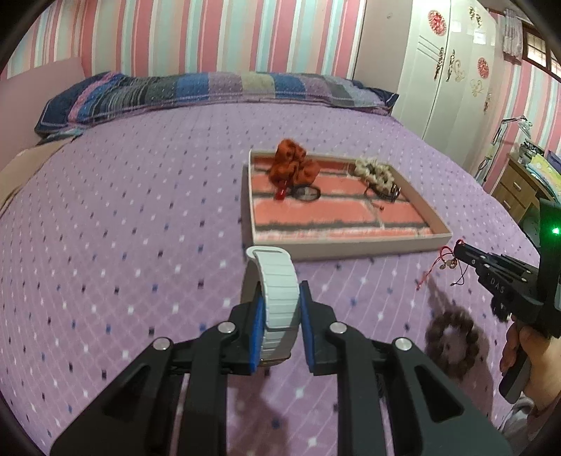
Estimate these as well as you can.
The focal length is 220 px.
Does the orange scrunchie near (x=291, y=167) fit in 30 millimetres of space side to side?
no
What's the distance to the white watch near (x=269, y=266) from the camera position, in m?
Its depth is about 0.112 metres.
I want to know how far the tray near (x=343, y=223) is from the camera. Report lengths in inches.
The tray near (x=343, y=223) sits about 12.4 inches away.
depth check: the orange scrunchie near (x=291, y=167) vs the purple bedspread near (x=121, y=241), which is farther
the orange scrunchie
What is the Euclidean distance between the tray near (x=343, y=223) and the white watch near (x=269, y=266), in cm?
Estimated: 22.7 centimetres.
